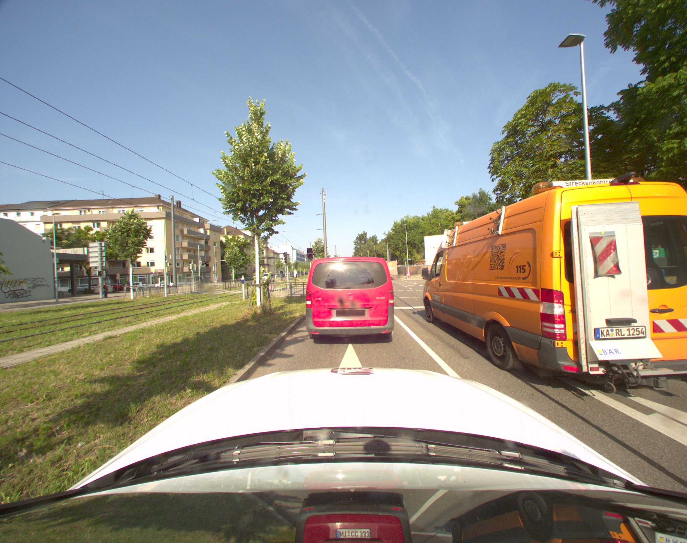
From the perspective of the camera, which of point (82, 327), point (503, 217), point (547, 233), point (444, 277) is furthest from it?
point (82, 327)

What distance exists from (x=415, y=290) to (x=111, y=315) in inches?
684

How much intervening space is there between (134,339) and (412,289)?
17.7 m

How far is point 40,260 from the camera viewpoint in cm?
2839

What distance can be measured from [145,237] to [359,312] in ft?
68.2

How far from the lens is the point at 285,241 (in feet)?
79.7

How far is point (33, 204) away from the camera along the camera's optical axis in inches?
2247

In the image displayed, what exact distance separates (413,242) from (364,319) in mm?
69100

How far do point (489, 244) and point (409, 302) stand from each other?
323 inches

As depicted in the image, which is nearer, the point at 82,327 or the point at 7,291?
the point at 82,327

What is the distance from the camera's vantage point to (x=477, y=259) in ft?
15.4

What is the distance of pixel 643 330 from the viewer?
265 centimetres

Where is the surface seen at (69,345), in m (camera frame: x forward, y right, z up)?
(5.77, -6.26, -1.68)

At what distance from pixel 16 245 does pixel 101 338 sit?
3470cm

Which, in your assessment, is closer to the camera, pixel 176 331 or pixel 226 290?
pixel 176 331

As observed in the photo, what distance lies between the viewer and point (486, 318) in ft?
14.3

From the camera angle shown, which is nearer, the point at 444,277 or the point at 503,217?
the point at 503,217

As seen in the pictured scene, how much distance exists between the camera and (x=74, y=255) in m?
32.5

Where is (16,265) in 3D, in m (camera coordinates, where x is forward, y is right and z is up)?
(26.16, -33.82, 0.48)

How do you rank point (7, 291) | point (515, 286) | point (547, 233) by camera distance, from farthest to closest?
point (7, 291), point (515, 286), point (547, 233)

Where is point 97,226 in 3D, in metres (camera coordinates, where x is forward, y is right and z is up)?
(53.31, -52.04, 9.00)

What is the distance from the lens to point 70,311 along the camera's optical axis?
42.1ft

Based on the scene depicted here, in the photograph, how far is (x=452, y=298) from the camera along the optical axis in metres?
5.78
